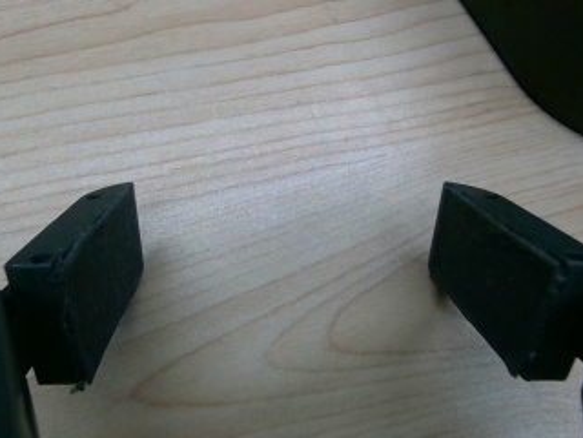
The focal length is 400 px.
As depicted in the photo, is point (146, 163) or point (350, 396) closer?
point (350, 396)

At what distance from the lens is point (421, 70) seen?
0.13 metres

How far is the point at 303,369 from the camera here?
0.09m

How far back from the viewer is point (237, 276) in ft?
0.33

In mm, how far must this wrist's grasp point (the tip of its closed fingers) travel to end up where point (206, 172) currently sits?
23

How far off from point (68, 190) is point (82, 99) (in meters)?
0.03

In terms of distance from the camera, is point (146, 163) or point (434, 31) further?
point (434, 31)

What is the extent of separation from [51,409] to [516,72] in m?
0.16

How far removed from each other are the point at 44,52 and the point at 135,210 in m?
0.08

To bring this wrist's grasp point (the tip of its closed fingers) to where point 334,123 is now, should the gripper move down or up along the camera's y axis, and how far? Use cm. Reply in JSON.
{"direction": "up", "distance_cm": 2.5}

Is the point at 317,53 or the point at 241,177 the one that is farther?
the point at 317,53

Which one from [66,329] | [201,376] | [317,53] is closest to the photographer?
[66,329]

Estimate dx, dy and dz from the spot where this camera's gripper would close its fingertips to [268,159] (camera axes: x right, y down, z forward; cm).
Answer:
(-0.3, -1.3, 0.7)

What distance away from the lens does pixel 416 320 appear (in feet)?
0.32

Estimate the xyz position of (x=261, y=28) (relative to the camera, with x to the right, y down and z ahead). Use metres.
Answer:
(-0.011, -0.067, 0.138)

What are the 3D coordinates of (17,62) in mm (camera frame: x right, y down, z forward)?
(-91, -52, 124)

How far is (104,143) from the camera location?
0.371 ft

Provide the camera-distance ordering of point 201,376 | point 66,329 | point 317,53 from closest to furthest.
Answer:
point 66,329 → point 201,376 → point 317,53

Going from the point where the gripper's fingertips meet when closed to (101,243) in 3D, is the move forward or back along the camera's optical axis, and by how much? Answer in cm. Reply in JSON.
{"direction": "back", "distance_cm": 3.7}

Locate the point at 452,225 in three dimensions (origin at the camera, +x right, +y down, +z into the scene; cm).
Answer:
(3.4, 0.1, 8.5)

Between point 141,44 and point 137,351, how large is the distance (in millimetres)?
100

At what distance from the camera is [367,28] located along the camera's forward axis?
141 mm

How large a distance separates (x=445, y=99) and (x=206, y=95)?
7.6 cm

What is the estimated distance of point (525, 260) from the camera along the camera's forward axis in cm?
6.7

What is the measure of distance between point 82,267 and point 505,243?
0.238 ft

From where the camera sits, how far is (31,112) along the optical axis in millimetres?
116

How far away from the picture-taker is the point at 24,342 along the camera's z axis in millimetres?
61
